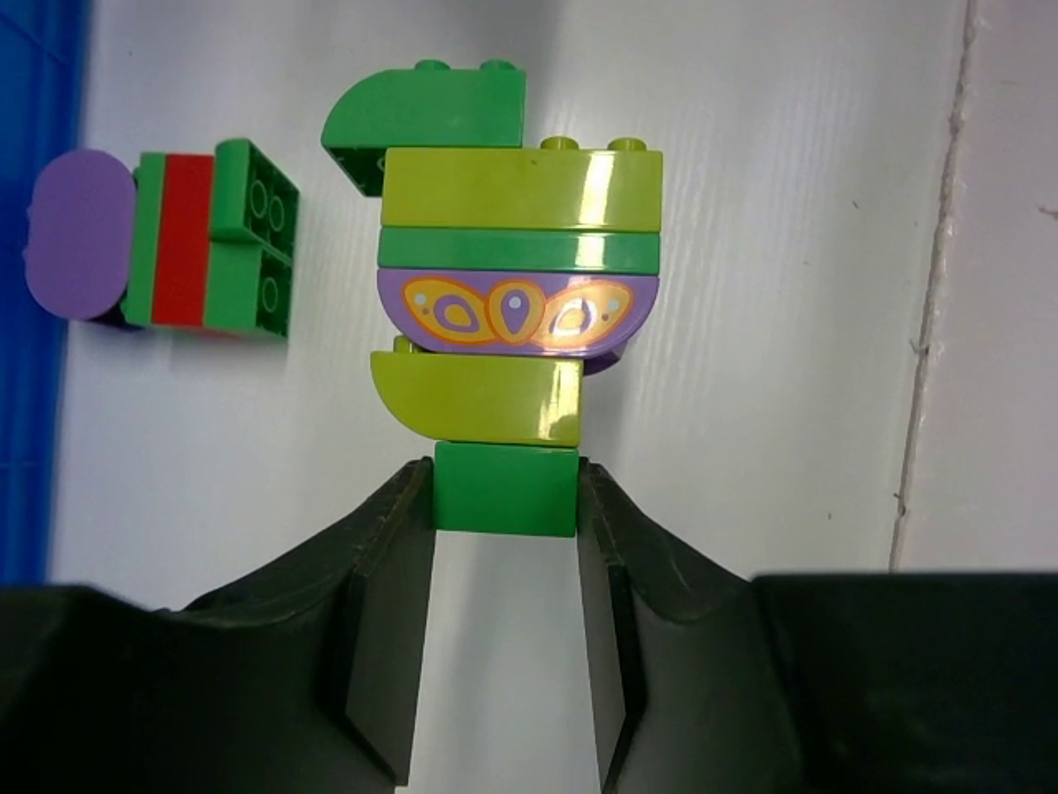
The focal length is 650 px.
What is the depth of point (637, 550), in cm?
9.2
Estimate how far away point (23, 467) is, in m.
0.245
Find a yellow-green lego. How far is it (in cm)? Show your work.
Location: (556, 186)
Edges: (386, 180), (662, 186)
Size in pixels = √((662 - 386)² + (186 - 180)²) = 276 px
Real size ≈ 6.2 cm
Distance = focal length × real size / size in pixels = 650 × 6.2 / 276 = 14.6 cm
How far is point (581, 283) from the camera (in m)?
0.141
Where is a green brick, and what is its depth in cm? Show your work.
Location: (501, 488)
Edges: (503, 533), (507, 446)
Size in pixels = √((507 - 503)² + (533 - 446)²) = 87 px
Real size ≈ 1.9 cm
Distance = focal length × real size / size in pixels = 650 × 1.9 / 87 = 14.2 cm
